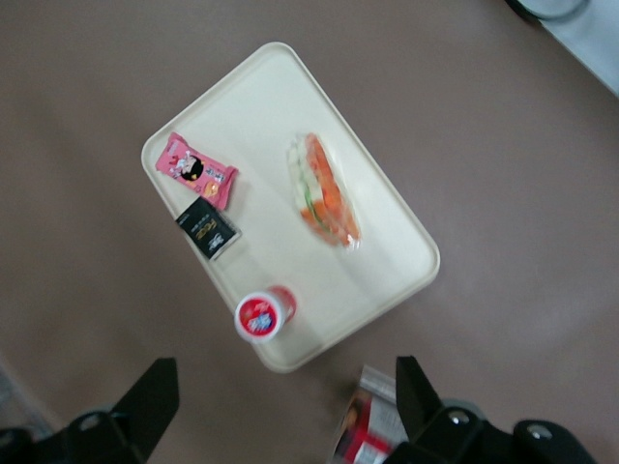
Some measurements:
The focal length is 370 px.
**Guess how far the tray at (387, 227) is from the lens. Tell me briefly.**
473 mm.

**Which of the two, pixel (173, 174) or pixel (22, 307), is further from the camera? Answer in a sentence.**
Pixel (22, 307) is more distant.

**Judging from the image, how far is pixel (229, 294) from the tray at (387, 227)? Tell me briefly.**
Around 230 mm.

**Check: pixel (229, 294) nearer than 1000 mm to camera?**
Yes

**Give me the depth of pixel (216, 351). Tell me briefly.**
510 mm or so.

**From where this photo was taken, how far away is pixel (195, 148)? Tell me briefly.**
Looks like 520 mm.

**How far off is pixel (364, 265) from whoever took this picture? Answer in a sentence.**
It's roughly 477 mm from the lens.

